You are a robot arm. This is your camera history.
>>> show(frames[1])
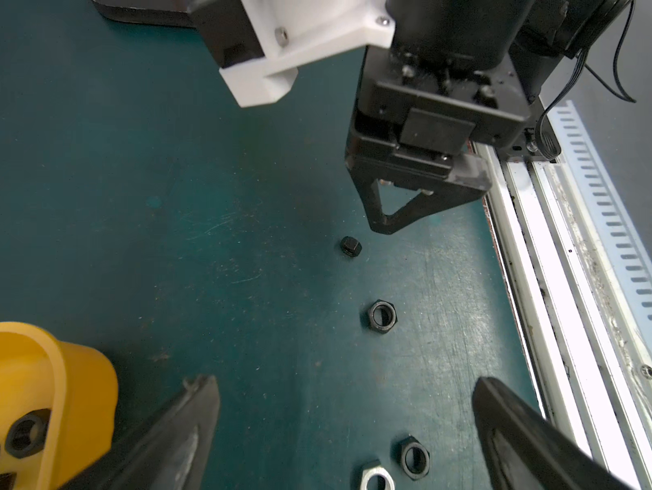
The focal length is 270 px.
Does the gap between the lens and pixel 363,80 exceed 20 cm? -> No
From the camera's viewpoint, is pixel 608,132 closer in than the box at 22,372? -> No
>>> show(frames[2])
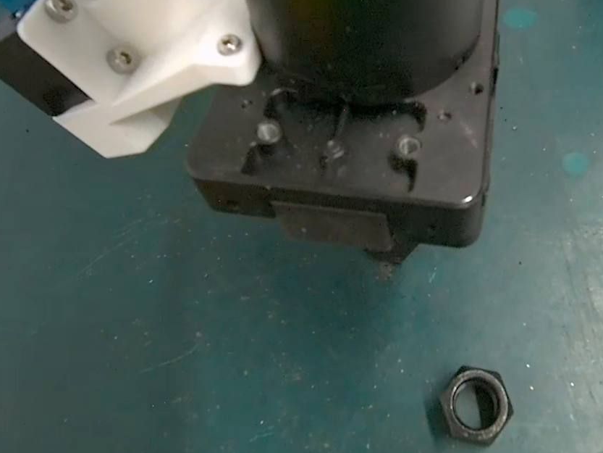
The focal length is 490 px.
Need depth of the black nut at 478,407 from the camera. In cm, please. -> 16.9
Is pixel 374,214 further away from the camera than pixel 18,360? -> No
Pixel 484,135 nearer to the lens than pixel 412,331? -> Yes
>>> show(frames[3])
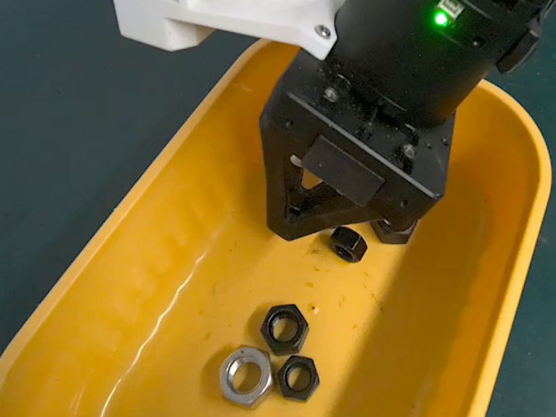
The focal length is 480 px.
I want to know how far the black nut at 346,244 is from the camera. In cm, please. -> 24.7
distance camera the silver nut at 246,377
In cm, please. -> 23.6
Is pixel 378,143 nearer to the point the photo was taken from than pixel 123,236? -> Yes
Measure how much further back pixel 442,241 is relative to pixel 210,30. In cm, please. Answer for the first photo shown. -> 14.6
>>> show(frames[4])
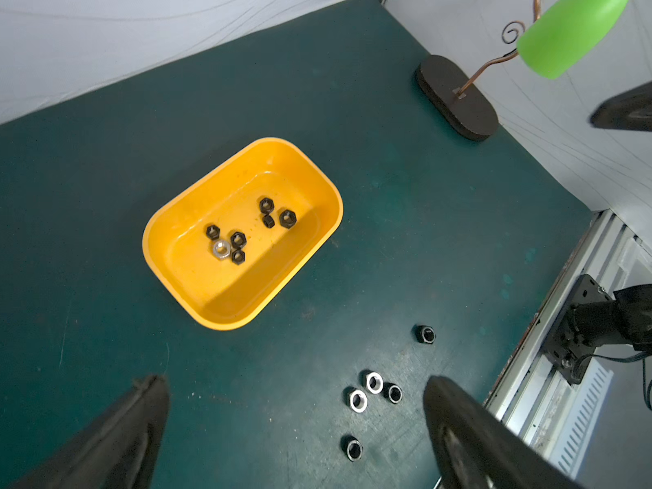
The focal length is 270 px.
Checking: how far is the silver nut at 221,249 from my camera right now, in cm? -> 36.9
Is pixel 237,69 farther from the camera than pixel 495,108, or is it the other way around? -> pixel 495,108
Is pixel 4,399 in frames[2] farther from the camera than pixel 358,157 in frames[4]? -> No
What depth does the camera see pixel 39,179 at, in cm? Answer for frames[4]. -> 32.2
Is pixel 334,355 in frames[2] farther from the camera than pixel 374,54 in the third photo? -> Yes
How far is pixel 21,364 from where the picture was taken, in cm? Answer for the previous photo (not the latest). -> 19.5
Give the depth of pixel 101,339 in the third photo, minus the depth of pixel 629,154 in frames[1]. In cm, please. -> -5.9
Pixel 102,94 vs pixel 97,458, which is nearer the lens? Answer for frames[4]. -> pixel 97,458
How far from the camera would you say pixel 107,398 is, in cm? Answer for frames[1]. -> 20.7
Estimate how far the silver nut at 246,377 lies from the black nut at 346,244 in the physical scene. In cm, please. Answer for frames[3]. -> 7.7
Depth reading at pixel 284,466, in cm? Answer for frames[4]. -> 32.4
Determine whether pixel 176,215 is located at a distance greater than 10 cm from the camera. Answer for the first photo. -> Yes
